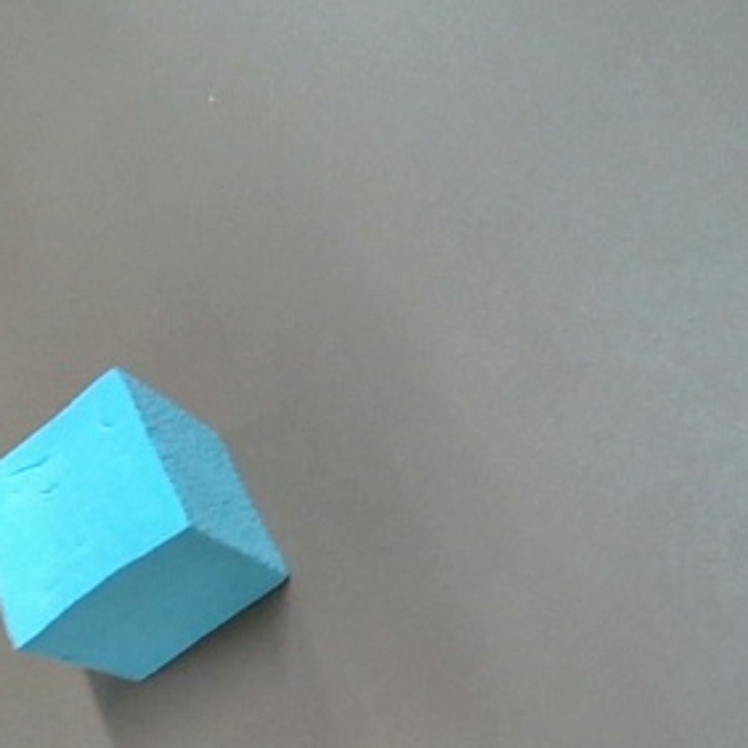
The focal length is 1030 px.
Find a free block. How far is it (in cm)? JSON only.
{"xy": [118, 526], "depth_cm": 27.9}
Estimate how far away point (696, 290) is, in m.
0.29
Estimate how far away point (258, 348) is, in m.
0.35
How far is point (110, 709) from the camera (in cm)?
33.8
